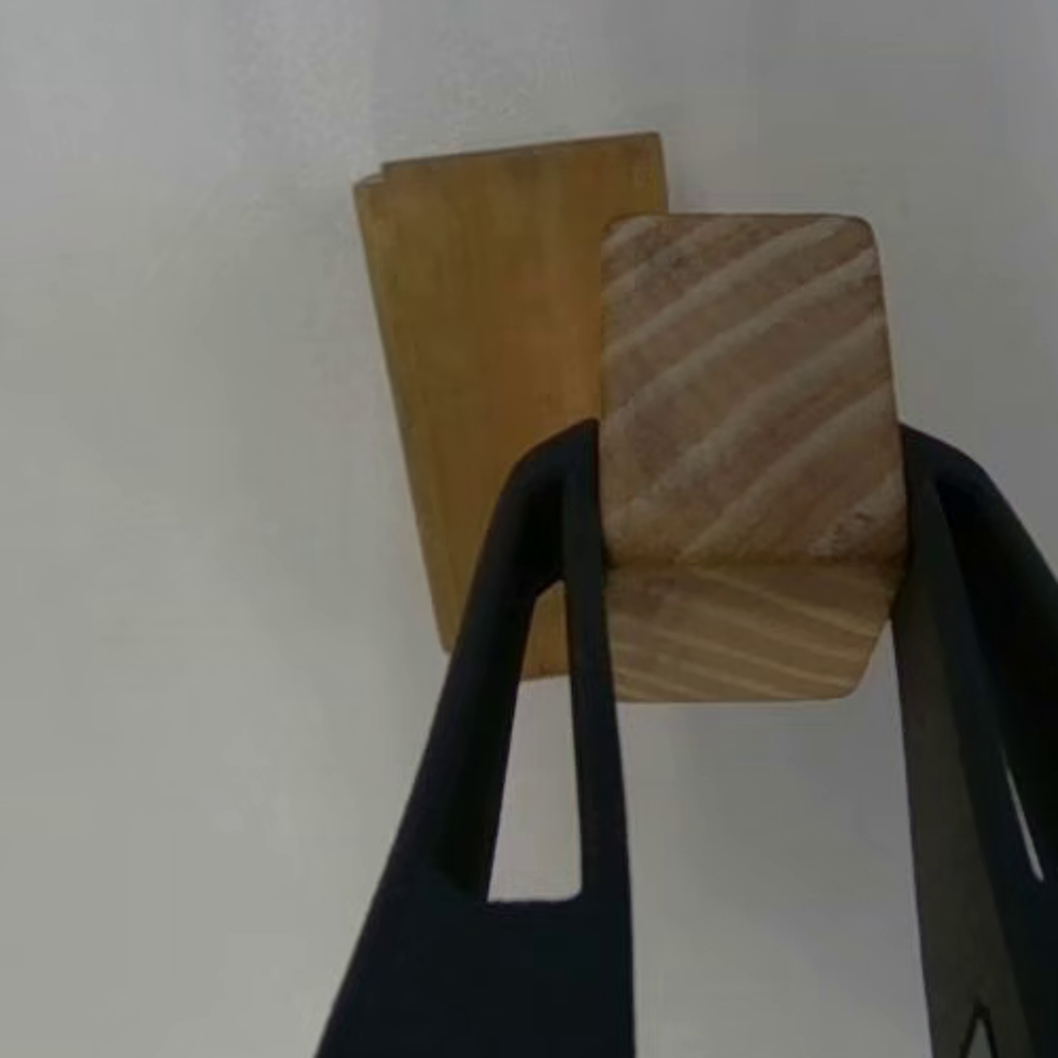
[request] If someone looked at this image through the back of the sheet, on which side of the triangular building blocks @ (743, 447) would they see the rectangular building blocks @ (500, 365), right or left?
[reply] right
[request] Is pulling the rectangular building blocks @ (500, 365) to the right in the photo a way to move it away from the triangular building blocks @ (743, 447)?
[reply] no
